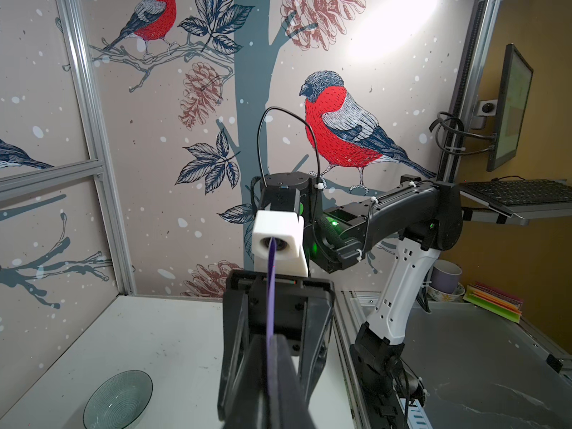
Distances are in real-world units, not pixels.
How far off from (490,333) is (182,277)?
97.6 centimetres

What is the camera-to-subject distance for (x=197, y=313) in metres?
0.74

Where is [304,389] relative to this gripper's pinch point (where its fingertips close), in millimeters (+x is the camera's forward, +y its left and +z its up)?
(63, -16, -57)

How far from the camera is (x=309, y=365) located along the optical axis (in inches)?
6.70

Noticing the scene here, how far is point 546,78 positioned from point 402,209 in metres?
0.70

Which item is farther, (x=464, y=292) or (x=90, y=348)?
(x=464, y=292)

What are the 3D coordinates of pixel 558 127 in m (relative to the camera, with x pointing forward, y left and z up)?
(0.737, -0.787, 0.236)

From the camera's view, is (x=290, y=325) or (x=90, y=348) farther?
(x=90, y=348)

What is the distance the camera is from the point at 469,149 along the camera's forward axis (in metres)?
0.69

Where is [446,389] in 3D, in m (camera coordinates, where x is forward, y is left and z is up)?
(0.576, -0.363, -0.372)

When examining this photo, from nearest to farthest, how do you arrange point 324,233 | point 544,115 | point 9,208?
point 324,233 < point 9,208 < point 544,115

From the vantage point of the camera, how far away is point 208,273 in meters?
0.85

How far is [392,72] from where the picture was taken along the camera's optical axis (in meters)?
0.65

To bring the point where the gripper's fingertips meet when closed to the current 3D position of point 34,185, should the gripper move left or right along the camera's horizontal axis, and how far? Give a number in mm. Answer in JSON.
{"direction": "left", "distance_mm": 543}

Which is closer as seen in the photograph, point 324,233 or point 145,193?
point 324,233

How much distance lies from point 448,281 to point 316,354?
817 mm

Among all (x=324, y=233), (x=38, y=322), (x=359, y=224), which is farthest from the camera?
(x=38, y=322)

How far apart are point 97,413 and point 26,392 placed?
0.739 ft

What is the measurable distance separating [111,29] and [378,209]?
78.2cm

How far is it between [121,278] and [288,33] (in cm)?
90.2

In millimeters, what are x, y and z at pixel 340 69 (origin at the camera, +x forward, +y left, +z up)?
(644, -144, 361)

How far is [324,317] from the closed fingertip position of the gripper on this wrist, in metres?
0.11

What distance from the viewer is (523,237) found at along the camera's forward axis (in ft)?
2.77

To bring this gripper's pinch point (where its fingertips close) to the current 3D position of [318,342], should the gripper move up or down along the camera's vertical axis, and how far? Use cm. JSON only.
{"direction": "down", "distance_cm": 4.1}

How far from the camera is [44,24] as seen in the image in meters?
0.53

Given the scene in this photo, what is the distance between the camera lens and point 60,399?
1.627 ft

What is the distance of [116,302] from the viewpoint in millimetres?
765
